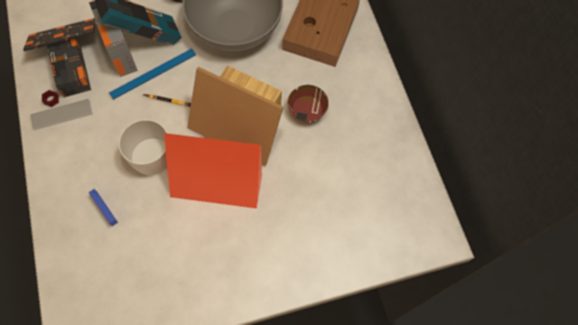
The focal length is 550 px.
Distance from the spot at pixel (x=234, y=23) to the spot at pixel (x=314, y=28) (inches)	6
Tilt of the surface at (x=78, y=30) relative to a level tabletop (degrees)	36
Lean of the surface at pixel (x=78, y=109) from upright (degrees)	89
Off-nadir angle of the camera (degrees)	23
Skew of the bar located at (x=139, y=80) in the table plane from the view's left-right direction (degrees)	34
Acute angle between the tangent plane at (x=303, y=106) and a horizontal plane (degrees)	0
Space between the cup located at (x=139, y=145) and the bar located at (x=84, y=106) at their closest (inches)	4
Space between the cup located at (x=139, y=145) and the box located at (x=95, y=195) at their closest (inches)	3
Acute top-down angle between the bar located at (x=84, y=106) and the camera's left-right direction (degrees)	18
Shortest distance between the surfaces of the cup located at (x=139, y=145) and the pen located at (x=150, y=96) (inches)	3
